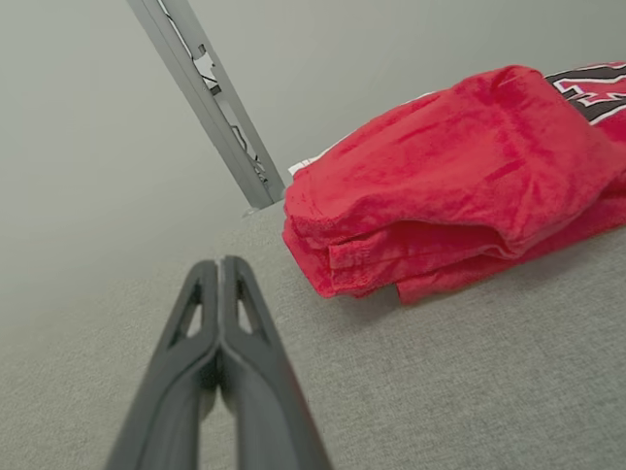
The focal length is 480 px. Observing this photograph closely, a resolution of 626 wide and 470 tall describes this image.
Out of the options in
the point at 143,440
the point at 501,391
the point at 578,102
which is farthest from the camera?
the point at 578,102

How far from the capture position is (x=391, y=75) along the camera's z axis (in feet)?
2.343

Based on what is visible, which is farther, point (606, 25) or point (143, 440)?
point (606, 25)

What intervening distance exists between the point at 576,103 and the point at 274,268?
0.223m

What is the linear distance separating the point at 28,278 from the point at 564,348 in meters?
0.842

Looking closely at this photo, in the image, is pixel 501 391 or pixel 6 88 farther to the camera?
pixel 6 88

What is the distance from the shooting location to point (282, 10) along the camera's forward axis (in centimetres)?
64.4

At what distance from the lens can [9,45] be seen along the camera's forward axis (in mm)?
597

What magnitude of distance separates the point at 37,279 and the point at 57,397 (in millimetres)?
549

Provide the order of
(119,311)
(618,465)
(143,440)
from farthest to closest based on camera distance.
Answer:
(119,311) > (618,465) > (143,440)

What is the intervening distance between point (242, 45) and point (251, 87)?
0.064 m

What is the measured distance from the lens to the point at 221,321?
0.271ft

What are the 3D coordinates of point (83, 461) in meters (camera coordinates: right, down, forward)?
(-0.139, 0.140, 0.281)

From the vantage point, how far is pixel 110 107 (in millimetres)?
668

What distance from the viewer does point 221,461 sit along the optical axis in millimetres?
243

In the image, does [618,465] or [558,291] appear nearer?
[618,465]

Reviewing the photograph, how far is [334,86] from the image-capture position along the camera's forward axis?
2.334 ft

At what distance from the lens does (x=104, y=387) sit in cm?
33.2

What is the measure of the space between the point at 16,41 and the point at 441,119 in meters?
0.621

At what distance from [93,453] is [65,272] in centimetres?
60.8

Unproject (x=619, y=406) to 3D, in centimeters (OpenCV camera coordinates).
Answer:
(11.0, 6.2, 20.2)

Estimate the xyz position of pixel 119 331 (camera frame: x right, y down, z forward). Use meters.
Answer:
(-0.162, 0.083, 0.389)

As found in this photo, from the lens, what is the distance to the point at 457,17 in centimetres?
68.3
